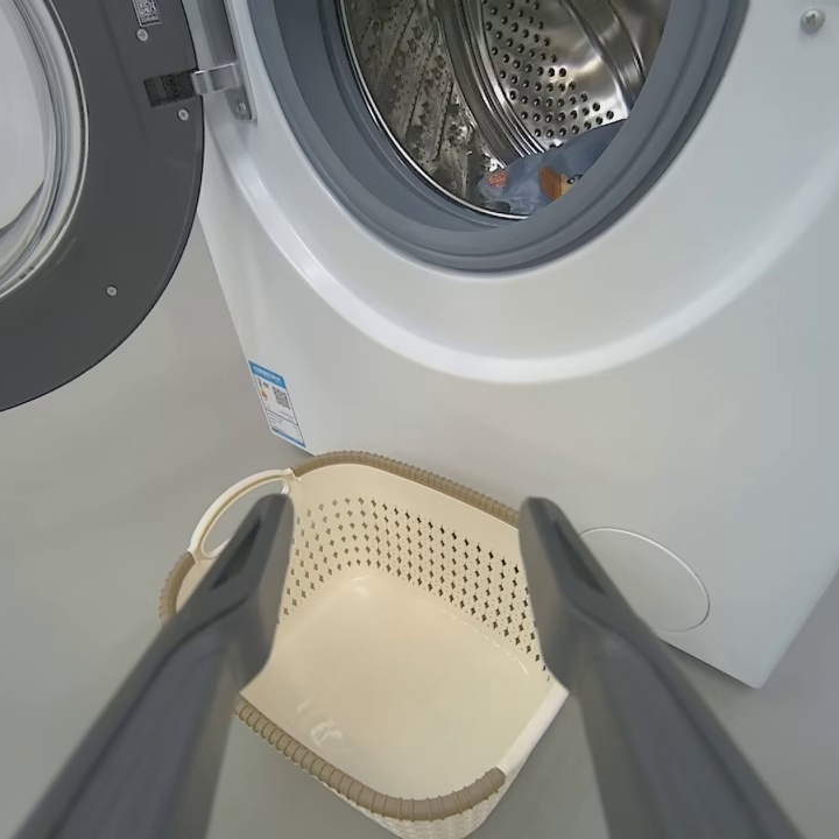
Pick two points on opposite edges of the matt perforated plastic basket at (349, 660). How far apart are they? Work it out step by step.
Actual size ~ 21.6 cm
Edge pixels: (285, 755), (467, 488)
Size in the image = sqrt((467 - 285)**2 + (755 - 488)**2) = 323 px
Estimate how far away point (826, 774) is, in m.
0.359
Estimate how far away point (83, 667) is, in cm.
50.6
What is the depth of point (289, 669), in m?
0.475
